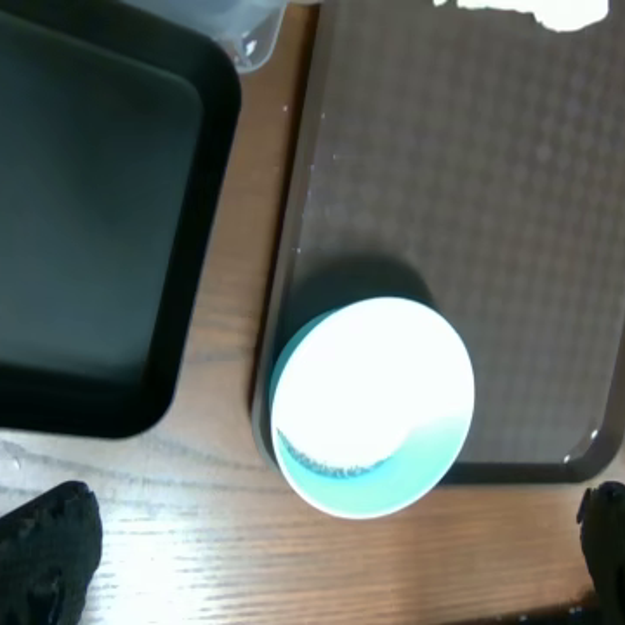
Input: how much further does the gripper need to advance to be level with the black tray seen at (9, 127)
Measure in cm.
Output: 19.4 centimetres
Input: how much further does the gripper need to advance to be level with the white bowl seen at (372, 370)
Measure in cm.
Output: 21.3 centimetres
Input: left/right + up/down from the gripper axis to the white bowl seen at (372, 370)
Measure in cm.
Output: right by 2.0 centimetres, then down by 10.4 centimetres
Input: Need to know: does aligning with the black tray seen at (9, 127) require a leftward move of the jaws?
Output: yes
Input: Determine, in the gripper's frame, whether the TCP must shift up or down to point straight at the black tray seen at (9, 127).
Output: up
